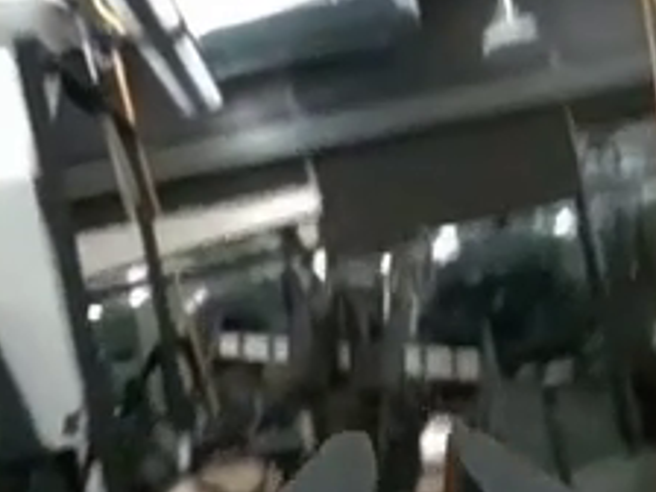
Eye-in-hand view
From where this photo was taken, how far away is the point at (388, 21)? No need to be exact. 452 centimeters from the camera.
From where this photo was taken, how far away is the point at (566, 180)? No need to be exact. 462 centimeters from the camera.
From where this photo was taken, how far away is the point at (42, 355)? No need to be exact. 381 centimeters from the camera.
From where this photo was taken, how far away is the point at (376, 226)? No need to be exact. 467 centimeters from the camera.
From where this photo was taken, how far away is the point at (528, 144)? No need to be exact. 465 centimeters from the camera.
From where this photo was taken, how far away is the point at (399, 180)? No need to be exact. 468 centimeters from the camera.
